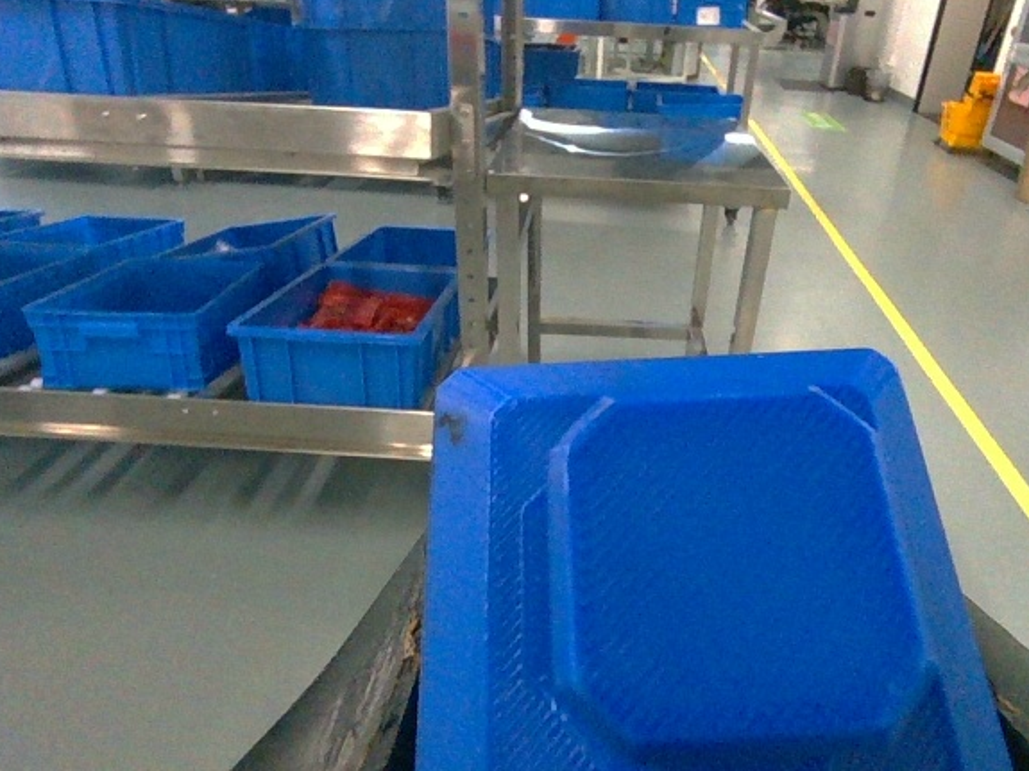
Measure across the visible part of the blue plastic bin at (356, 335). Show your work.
Actual span ≈ 40.5 cm
Opposite edges: (229, 328), (447, 340)
Span in pixels = √((447 - 229)² + (340 - 328)²) = 218 px
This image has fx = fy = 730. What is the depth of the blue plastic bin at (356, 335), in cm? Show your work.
Depth = focal length × actual span / span in pixels = 730 × 40.5 / 218 = 135.6 cm
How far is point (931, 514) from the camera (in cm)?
7.0
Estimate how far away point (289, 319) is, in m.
1.52
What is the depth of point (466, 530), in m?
0.07
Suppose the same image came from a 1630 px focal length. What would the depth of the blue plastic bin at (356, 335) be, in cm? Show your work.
Depth = focal length × actual span / span in pixels = 1630 × 40.5 / 218 = 302.8 cm
